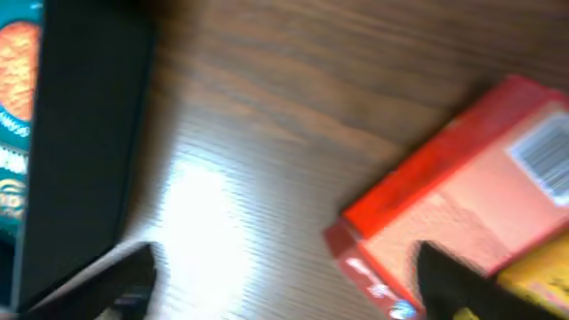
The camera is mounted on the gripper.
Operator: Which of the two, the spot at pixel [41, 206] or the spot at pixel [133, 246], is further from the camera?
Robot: The spot at pixel [133, 246].
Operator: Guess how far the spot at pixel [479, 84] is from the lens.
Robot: 0.171 metres.
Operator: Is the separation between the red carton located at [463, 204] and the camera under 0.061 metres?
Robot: No.
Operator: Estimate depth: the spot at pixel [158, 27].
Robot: 0.196 metres.
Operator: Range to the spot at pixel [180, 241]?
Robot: 0.227 metres.
